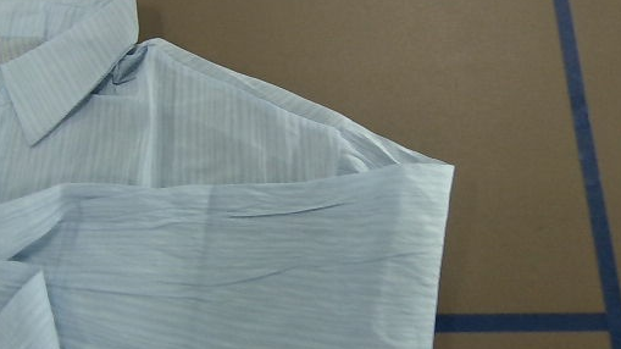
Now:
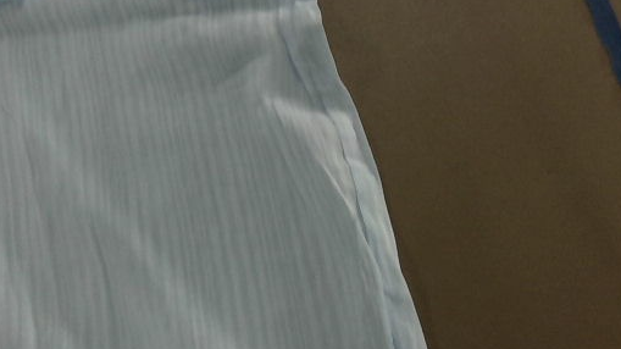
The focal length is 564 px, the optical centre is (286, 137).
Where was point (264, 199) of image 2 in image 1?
out of view
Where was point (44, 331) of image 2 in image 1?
out of view
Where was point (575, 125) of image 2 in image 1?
out of view
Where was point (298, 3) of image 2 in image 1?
out of view
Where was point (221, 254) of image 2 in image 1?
out of view
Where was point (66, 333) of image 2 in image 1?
out of view
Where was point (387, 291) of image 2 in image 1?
out of view
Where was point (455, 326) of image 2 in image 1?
out of view
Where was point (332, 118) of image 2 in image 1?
out of view
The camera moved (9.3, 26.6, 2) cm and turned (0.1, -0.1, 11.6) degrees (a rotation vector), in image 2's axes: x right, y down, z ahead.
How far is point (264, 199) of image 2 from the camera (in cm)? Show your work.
Same point in image 1: out of view, so can't triangulate
Depth ≈ 23.7 cm
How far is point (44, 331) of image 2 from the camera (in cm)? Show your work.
Same point in image 1: out of view, so can't triangulate
Depth ≈ 23.6 cm
